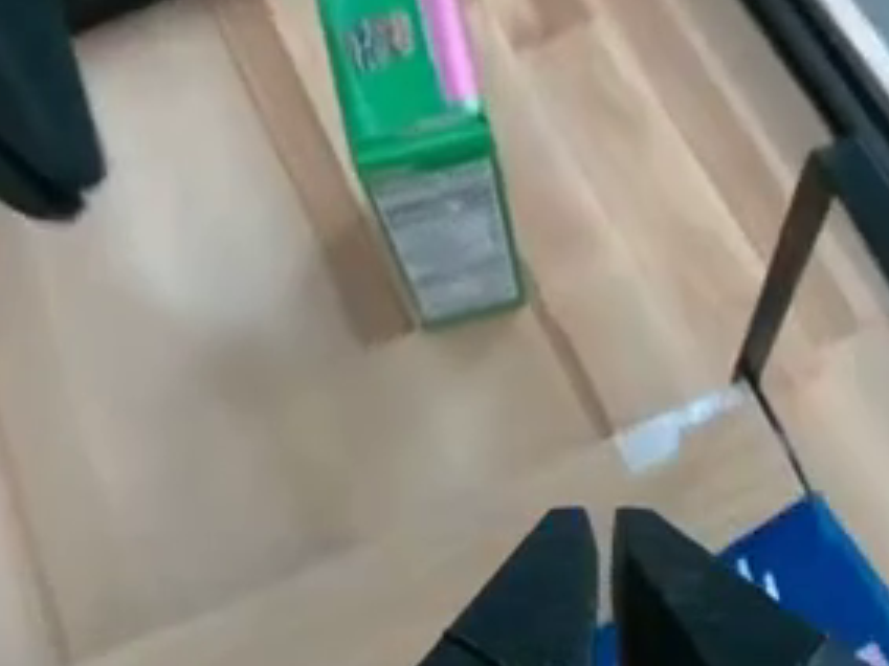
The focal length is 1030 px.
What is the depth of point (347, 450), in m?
0.383
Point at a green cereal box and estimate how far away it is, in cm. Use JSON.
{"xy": [419, 133], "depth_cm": 28.6}
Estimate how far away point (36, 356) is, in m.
0.408
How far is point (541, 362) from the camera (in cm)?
38.9
